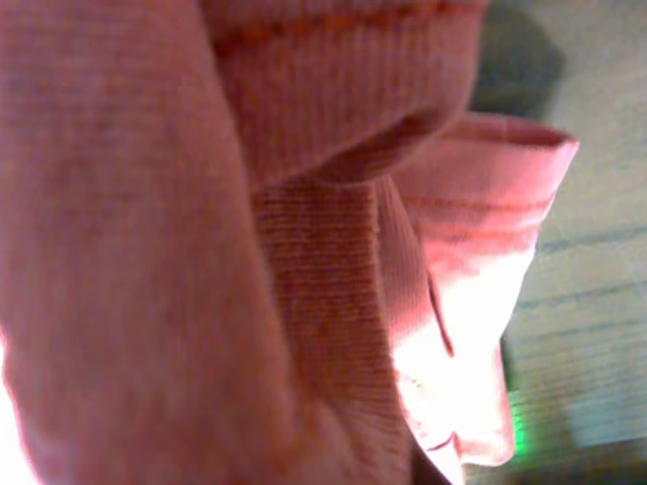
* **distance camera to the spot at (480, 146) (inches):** 3.7
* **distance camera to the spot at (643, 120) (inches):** 3.9
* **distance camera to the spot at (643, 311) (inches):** 5.3
